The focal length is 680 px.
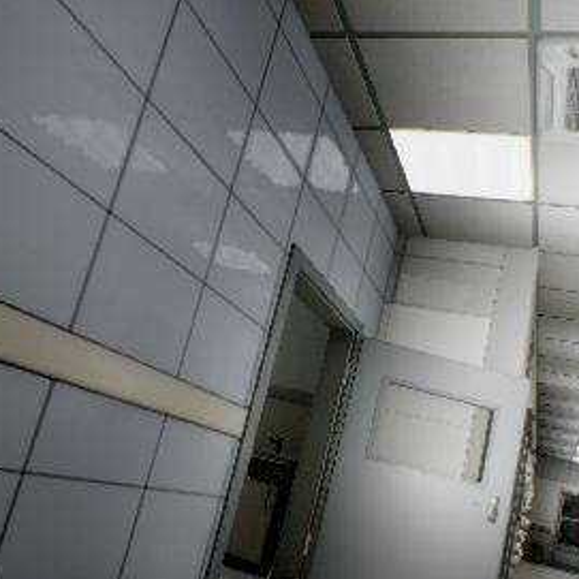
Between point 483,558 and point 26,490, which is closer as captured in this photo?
point 26,490

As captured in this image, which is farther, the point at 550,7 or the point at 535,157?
the point at 535,157

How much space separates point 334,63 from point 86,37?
2178 mm

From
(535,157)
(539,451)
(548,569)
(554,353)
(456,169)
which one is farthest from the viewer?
(539,451)

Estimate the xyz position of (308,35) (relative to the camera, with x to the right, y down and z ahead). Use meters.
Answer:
(0.11, -1.48, 4.03)

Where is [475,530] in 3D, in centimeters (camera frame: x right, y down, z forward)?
(146, 190, 532)

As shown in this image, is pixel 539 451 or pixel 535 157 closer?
pixel 535 157

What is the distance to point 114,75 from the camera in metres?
2.50

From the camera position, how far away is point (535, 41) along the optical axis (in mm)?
3575

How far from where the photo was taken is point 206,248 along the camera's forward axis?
3.27 m

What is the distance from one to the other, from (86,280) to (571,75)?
278 cm

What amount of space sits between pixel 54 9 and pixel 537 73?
8.73 feet

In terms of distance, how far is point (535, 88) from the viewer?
3941 mm

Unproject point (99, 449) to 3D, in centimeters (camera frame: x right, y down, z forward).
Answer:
(-76, 64, 271)

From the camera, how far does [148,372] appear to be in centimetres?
285

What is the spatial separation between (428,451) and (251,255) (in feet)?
10.2

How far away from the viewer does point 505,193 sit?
5293mm

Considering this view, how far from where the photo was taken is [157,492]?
3.15 metres

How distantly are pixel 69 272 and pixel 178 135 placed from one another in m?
0.84

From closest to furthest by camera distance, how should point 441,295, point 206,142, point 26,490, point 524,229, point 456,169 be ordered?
point 26,490, point 206,142, point 456,169, point 524,229, point 441,295

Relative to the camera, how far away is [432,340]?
6.26 meters

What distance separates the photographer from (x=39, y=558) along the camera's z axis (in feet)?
8.09

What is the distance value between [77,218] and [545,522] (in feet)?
73.4
